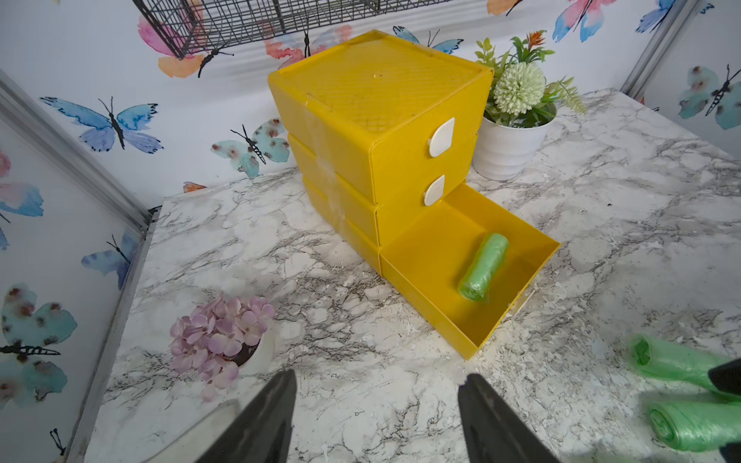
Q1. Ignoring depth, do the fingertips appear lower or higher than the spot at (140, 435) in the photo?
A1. Higher

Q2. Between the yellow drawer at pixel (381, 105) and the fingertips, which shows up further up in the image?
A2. The yellow drawer at pixel (381, 105)

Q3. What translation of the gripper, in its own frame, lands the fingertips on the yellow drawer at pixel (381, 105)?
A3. 7 millimetres to the right, 80 millimetres up and 224 millimetres forward

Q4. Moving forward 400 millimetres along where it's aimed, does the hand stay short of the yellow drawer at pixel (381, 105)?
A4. No

